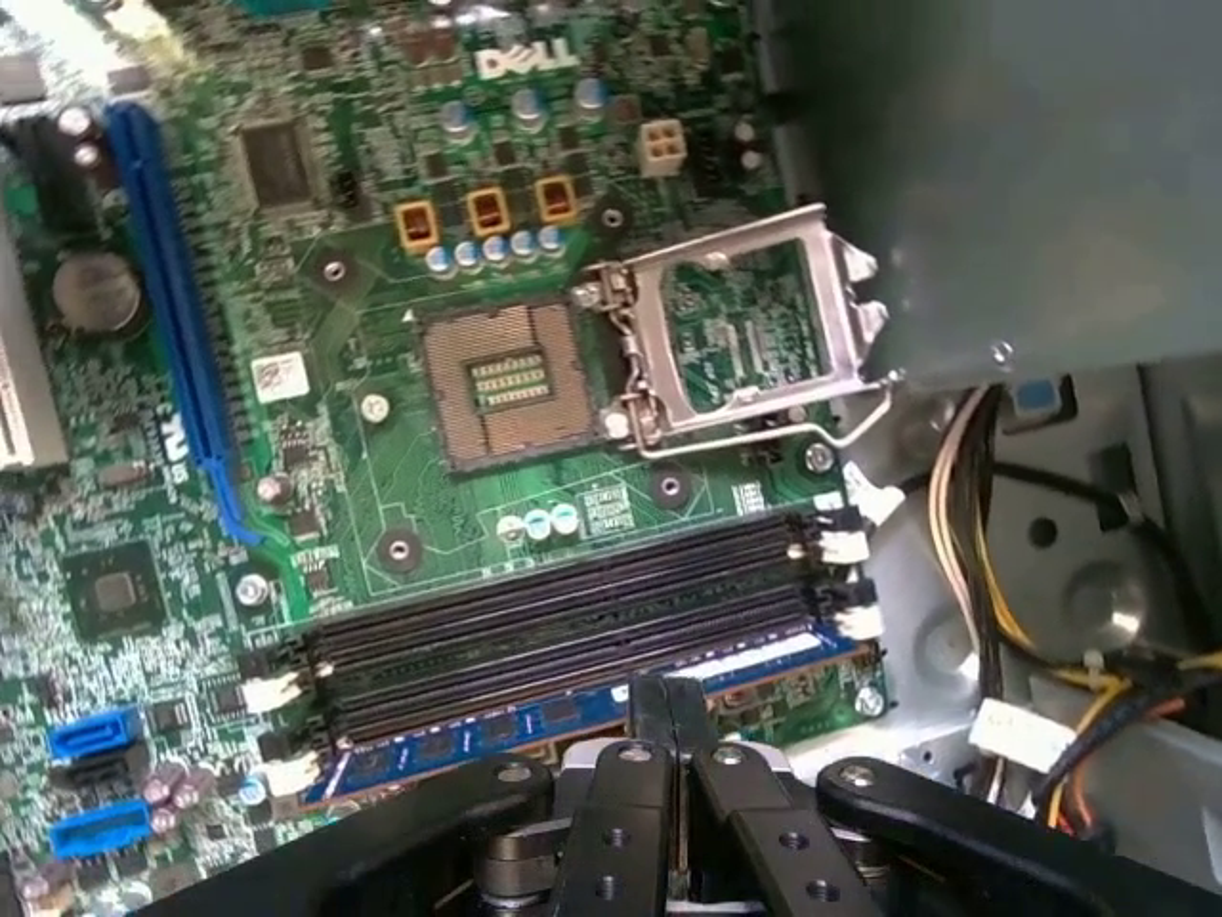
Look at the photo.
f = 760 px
Side to side, the width of the processor socket is about 39 mm.
Seen from the camera, the green motherboard lies at a depth of 200 mm.
In camera coordinates, the ram has a depth of 187 mm.
